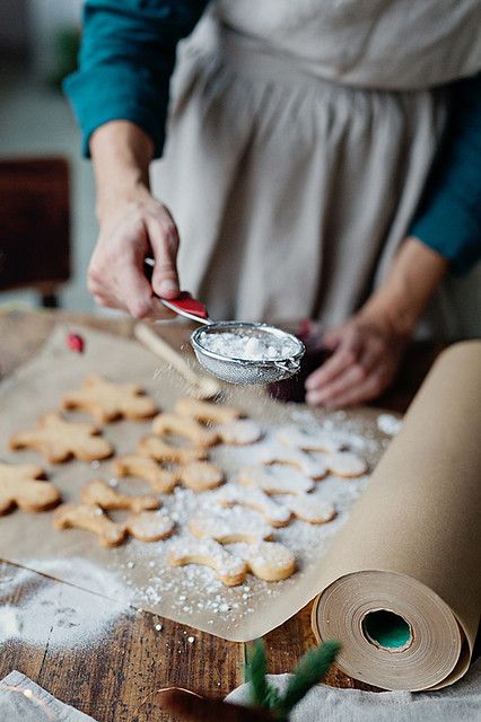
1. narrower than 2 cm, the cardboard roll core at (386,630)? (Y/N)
N.
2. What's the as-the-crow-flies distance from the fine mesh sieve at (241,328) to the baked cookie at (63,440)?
22.5 cm.
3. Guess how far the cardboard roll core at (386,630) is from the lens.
78.5 cm.
